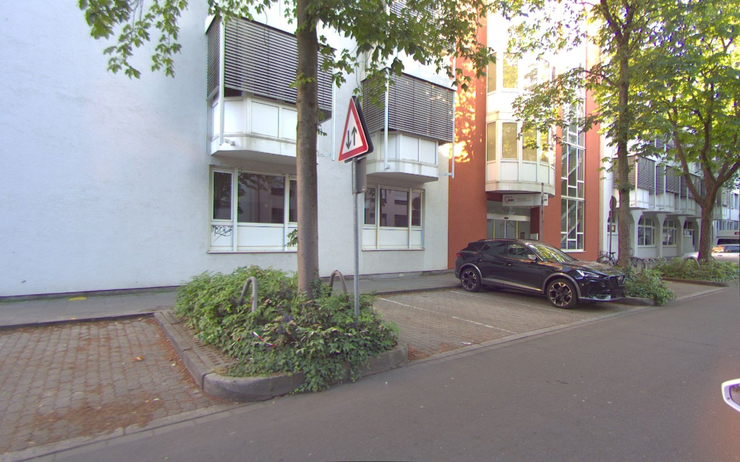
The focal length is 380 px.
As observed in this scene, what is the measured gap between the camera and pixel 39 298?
24.7 feet

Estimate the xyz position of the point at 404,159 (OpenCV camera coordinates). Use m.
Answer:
(0.98, -2.22, 11.79)

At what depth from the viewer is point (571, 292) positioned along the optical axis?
8624 mm

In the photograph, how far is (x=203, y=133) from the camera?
9.40 metres

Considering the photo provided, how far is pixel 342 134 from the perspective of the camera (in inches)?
194

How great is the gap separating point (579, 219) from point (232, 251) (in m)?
19.7

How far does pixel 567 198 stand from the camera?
24.1 meters

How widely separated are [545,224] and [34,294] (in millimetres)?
19611

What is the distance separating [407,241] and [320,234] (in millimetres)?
3568

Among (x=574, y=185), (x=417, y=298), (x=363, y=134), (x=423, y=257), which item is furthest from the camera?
(x=574, y=185)

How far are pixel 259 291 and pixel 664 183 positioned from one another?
96.4ft

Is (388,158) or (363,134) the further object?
(388,158)

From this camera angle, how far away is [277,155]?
999cm

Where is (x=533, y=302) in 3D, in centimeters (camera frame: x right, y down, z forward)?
(384, 157, 905)

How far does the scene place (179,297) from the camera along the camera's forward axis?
615 cm

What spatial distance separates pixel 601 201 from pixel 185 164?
22.5 m

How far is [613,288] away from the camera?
8.57m

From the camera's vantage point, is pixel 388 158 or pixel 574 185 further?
pixel 574 185

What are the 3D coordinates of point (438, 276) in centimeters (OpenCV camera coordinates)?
(222, 139, 1293)

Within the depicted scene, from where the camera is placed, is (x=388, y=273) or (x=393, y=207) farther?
(x=393, y=207)

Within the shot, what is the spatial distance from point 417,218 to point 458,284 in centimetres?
327

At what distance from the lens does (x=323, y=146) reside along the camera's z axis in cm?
1144

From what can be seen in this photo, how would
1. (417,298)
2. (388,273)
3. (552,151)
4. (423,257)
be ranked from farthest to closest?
(552,151) → (423,257) → (388,273) → (417,298)
